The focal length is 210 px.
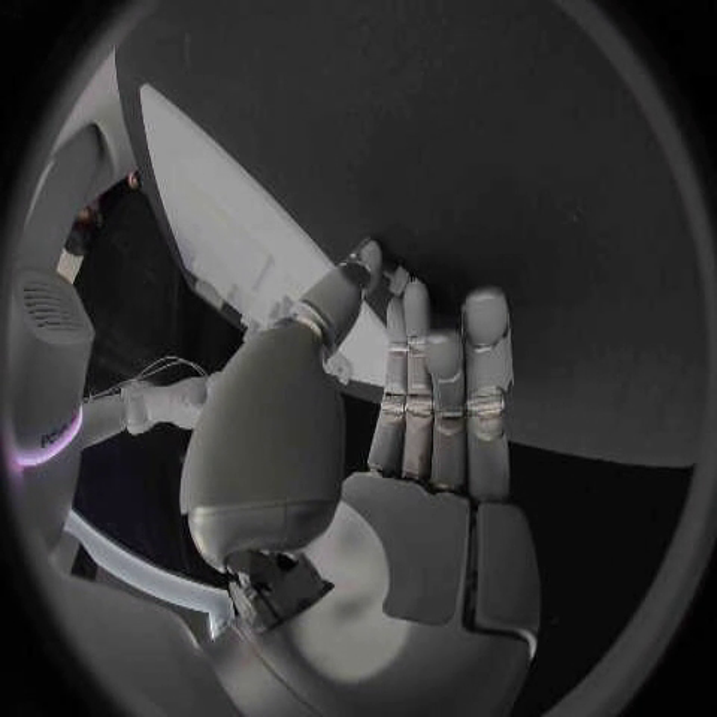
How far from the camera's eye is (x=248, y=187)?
0.112 metres

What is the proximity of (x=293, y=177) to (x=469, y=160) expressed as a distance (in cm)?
9.8

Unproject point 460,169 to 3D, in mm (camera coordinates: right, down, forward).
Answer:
(43, -66, 66)

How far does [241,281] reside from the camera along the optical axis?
0.228 metres

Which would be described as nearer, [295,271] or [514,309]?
[514,309]

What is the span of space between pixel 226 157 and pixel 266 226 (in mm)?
55

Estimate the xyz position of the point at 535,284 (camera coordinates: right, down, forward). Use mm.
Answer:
(98, -34, 85)

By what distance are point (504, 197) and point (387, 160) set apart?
0.055 meters

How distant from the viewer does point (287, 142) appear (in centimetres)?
8.2

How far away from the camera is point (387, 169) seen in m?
0.081

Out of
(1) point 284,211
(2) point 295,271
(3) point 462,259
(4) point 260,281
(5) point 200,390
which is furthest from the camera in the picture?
(5) point 200,390

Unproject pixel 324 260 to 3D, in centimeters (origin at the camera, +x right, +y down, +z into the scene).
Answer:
(-2.8, -6.2, 15.0)

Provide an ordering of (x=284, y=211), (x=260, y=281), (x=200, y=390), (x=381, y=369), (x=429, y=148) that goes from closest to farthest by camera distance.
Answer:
(x=429, y=148) → (x=284, y=211) → (x=260, y=281) → (x=381, y=369) → (x=200, y=390)

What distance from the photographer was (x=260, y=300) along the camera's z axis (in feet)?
0.899

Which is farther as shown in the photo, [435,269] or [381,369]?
[381,369]

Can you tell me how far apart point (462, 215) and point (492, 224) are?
0.60 inches

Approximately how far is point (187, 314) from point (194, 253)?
4.110ft

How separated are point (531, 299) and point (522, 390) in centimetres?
10.4

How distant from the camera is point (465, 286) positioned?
0.373 ft

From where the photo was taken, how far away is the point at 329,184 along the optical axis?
3.88 inches

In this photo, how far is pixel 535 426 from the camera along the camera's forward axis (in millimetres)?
199

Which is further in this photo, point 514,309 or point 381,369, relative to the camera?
point 381,369

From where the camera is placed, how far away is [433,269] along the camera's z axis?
0.116 metres
